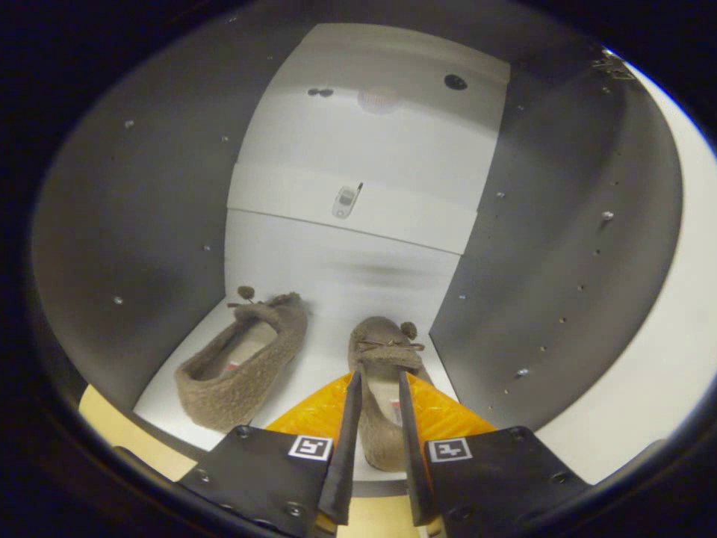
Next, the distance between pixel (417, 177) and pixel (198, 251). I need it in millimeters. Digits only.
315
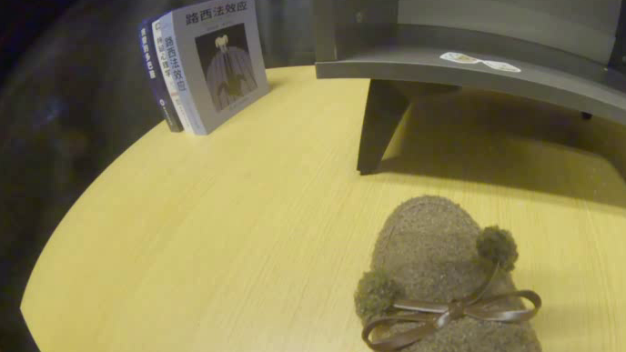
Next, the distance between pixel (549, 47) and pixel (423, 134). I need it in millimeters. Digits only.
282
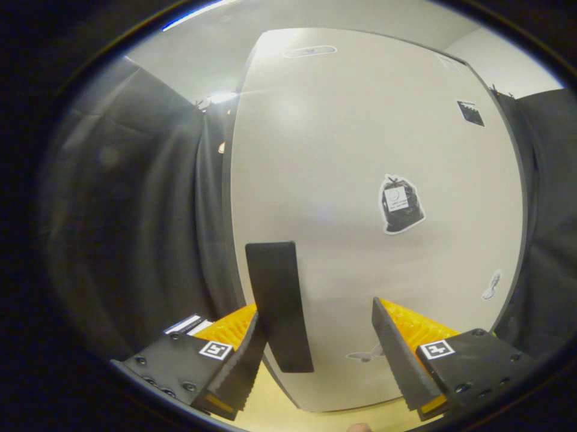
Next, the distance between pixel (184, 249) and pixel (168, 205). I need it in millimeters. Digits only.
250
